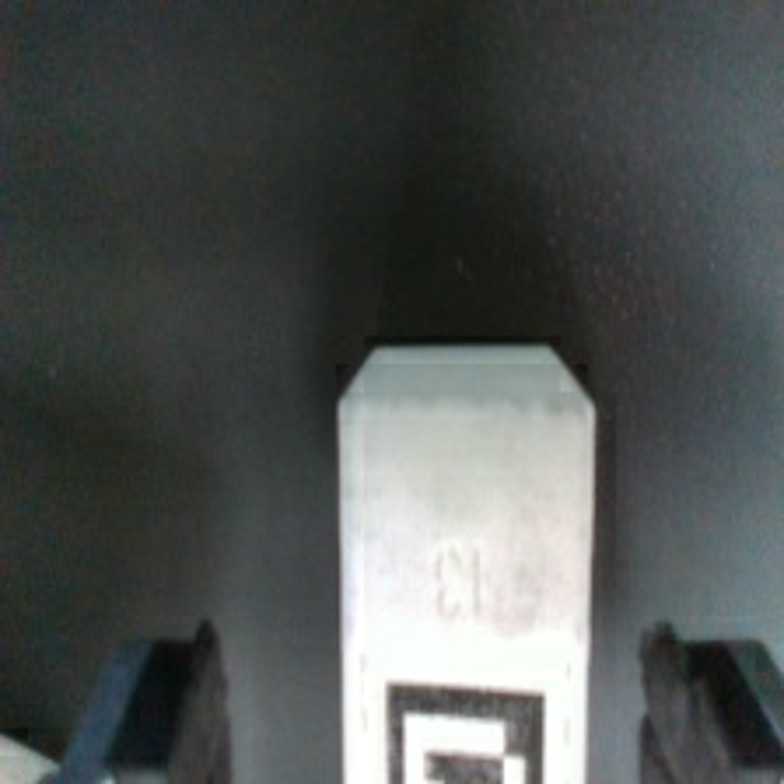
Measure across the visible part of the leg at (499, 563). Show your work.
Physical size ≈ 3.2 cm
Opposite edges: (341, 563), (589, 563)
Size in the image = 589 − 341 = 248 px
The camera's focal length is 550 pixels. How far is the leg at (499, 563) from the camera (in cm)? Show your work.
Depth = focal length × physical size / size in the image = 550 × 3.2 / 248 = 7.1 cm
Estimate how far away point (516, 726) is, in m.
0.073
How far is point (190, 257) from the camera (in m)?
0.100
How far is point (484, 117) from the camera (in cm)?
9.4
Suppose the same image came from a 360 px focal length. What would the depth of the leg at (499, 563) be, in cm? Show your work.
Depth = focal length × physical size / size in the image = 360 × 3.2 / 248 = 4.6 cm
